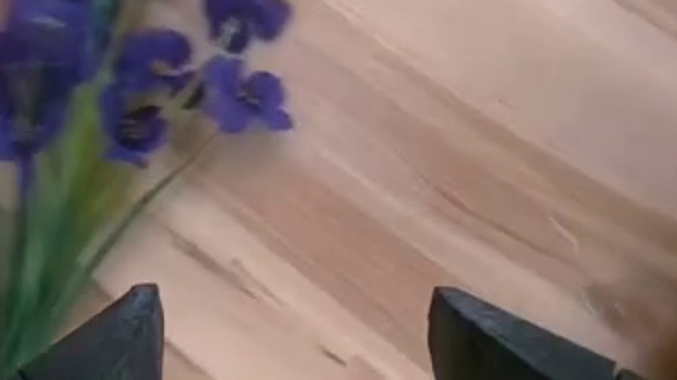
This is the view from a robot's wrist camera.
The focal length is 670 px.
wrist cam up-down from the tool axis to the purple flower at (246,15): up by 1.2 inches
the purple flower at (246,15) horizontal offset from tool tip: left by 0.4 inches
